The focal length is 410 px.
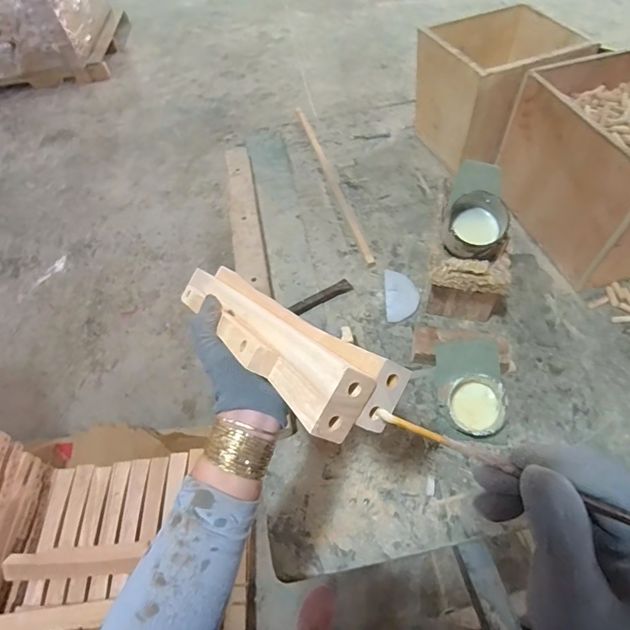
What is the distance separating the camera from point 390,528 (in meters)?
0.546

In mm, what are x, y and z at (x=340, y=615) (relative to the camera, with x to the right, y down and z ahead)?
(70, 829, 1130)

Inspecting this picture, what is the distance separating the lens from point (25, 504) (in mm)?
1121

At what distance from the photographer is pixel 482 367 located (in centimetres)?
62.2

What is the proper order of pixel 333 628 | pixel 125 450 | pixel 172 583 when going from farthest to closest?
pixel 125 450 → pixel 333 628 → pixel 172 583

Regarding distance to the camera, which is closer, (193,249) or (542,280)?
(542,280)

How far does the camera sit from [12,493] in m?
1.082

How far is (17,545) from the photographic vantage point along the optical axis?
109.0 cm

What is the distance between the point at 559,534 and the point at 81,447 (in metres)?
1.498

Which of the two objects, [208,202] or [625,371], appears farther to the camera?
[208,202]

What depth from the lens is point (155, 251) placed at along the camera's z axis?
2.013m

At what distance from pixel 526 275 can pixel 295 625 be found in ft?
3.617

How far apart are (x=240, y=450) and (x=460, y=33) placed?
3.294 feet

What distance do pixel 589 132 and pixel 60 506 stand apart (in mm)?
1356

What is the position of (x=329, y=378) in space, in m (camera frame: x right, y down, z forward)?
(0.009, 0.039, 0.255)

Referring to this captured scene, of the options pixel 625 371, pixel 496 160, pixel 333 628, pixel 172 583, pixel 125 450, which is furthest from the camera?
pixel 125 450

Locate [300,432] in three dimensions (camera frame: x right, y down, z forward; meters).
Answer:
(-0.021, 0.179, 0.622)

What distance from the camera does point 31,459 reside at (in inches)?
45.57

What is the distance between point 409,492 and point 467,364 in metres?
0.206

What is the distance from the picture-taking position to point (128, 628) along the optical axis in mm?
295

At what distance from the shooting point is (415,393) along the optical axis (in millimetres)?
646

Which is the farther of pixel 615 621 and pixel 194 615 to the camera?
pixel 194 615

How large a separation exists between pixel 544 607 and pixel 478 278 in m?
0.474
